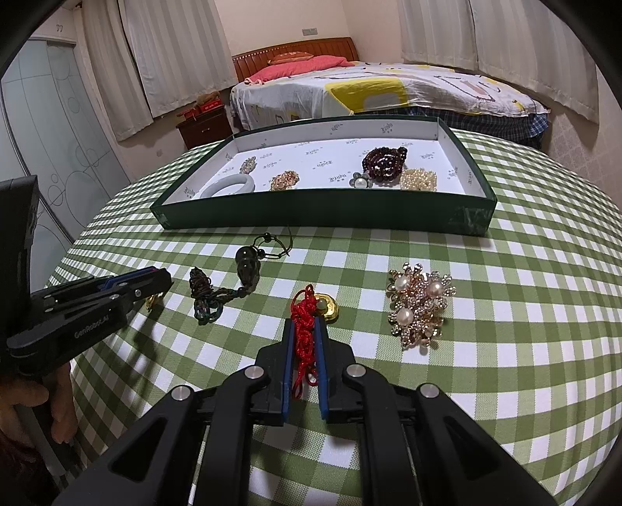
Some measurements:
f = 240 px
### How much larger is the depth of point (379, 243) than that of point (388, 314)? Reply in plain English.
About 0.037 m.

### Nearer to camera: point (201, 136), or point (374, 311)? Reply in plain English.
Point (374, 311), I think.

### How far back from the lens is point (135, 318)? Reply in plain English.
I'd estimate 0.166 m.

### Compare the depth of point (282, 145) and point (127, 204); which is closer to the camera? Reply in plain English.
Should be point (282, 145).

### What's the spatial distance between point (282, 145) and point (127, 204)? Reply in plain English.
0.347 m

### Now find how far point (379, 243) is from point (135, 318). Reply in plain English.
roughly 0.209 m

